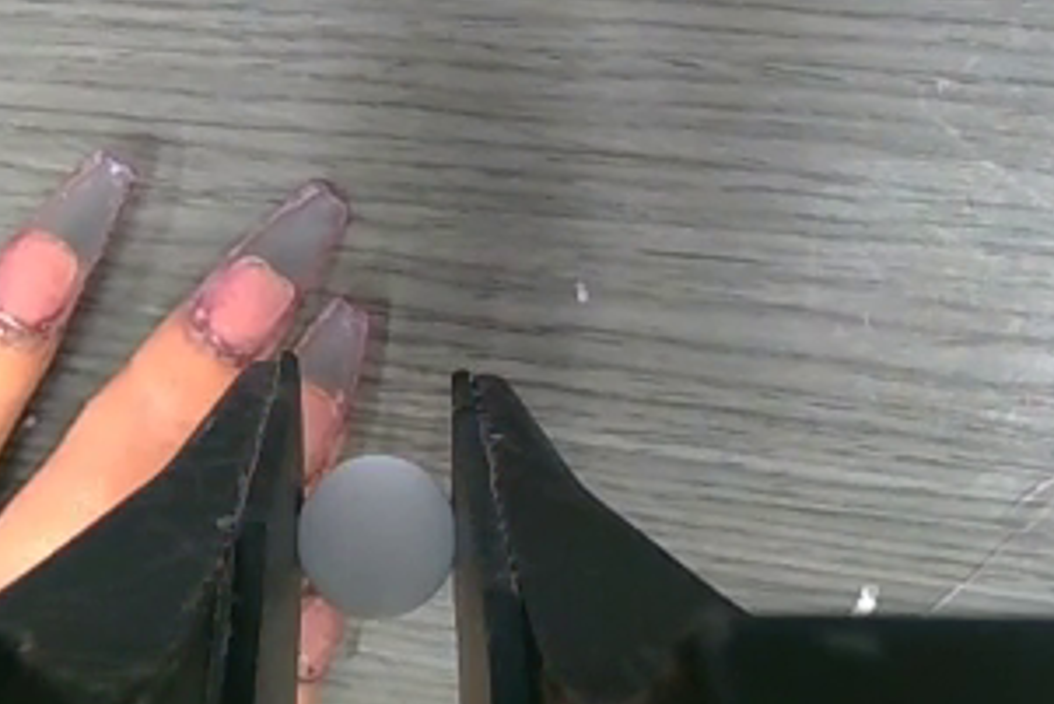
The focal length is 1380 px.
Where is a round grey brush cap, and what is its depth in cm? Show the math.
Location: (379, 520)
Edges: (376, 457), (376, 618)
Apparent span = 618 - 457 = 161 px
Physical span: about 1.4 cm
Distance from the camera = focal length * physical span / apparent span = 1380 * 1.4 / 161 = 12.0 cm
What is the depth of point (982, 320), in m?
0.160
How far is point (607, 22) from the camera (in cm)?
15.9
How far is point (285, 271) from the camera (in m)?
0.166
